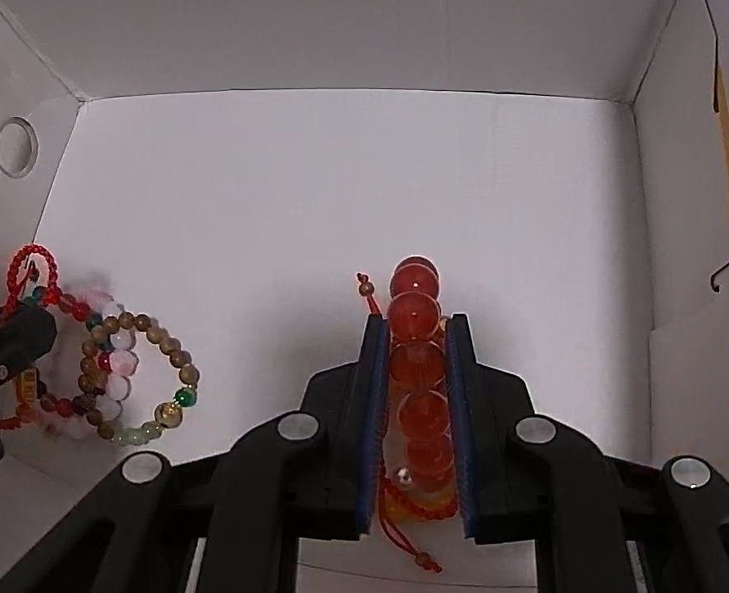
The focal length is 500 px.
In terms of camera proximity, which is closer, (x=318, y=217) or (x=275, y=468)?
(x=275, y=468)

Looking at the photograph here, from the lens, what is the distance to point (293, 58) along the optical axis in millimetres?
220

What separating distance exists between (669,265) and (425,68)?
0.14m

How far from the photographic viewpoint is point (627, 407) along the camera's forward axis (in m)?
0.18

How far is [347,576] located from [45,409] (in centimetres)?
16.3

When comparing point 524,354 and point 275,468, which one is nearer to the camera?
point 275,468

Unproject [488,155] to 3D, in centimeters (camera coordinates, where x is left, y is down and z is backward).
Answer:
(-5.6, -6.3, -21.7)

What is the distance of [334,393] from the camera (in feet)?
0.31

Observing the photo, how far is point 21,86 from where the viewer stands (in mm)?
222

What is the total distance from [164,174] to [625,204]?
0.23m

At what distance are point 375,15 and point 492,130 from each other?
3.03 inches

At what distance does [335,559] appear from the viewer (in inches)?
7.43

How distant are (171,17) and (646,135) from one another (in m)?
0.23

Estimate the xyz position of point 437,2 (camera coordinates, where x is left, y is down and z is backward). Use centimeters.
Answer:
(-2.7, -11.6, -17.4)

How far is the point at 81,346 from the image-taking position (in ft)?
0.75

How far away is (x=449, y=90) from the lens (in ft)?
0.75

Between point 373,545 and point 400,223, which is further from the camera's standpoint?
point 400,223

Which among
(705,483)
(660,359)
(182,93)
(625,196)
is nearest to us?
(705,483)

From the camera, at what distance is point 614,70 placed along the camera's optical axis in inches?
7.54

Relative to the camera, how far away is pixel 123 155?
25.6 cm

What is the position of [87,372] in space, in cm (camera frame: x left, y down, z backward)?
(13.2, 4.1, -21.3)

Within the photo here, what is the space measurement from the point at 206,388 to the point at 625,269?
188 millimetres

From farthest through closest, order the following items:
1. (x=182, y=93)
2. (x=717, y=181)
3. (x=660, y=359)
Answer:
1. (x=182, y=93)
2. (x=660, y=359)
3. (x=717, y=181)
